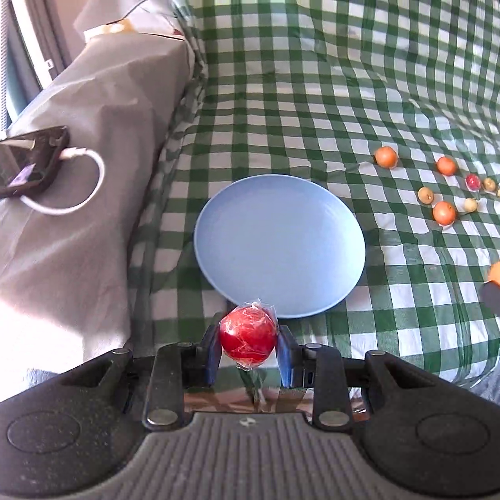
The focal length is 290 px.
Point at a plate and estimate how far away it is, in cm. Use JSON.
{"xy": [280, 243], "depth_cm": 34.9}
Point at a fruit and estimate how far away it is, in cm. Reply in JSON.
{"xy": [248, 337], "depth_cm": 12.5}
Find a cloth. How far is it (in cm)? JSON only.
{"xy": [337, 98], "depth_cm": 52.2}
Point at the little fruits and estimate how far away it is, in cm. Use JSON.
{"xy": [445, 212], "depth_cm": 36.7}
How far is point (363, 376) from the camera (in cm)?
8.9
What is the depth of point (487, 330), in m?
0.293
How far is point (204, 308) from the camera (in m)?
0.302
